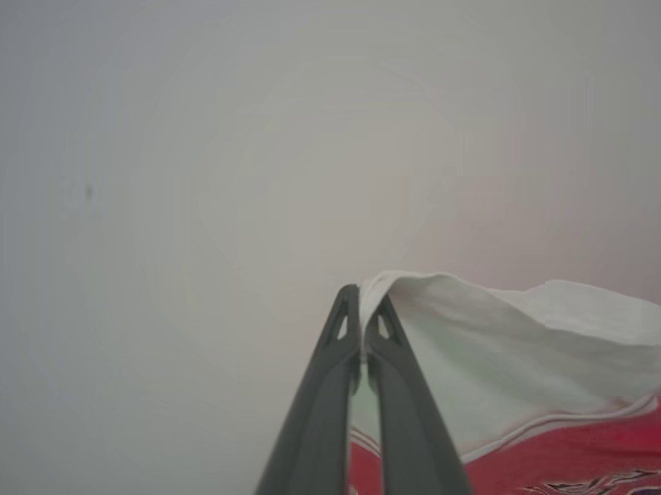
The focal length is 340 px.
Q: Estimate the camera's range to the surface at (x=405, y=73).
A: About 309 mm
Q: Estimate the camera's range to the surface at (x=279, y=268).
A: About 348 mm
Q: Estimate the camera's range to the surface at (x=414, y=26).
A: About 306 mm
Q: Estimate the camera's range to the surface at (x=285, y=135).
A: About 331 mm
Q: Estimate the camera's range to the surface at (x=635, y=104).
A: About 272 mm
